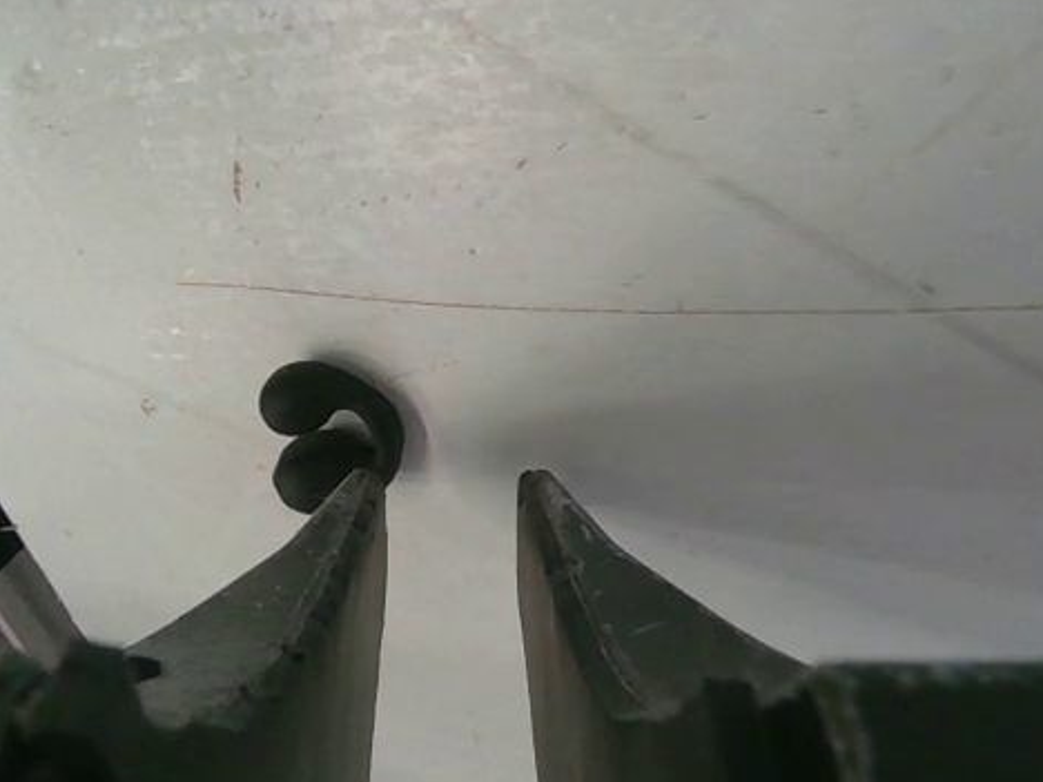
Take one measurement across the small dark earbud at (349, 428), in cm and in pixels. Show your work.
Actual size ≈ 1.9 cm
Edges: (295, 439), (402, 419)
Size in the image = √((402 - 295)² + (439 - 419)²) = 109 px
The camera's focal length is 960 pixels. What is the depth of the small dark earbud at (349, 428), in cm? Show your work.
Depth = focal length · actual size / size in the image = 960 · 1.9 / 109 = 16.7 cm
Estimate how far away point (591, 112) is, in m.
0.113
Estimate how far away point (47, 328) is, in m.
0.186
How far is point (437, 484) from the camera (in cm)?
16.5
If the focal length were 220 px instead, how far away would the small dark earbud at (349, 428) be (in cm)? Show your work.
Depth = focal length · actual size / size in the image = 220 · 1.9 / 109 = 3.8 cm
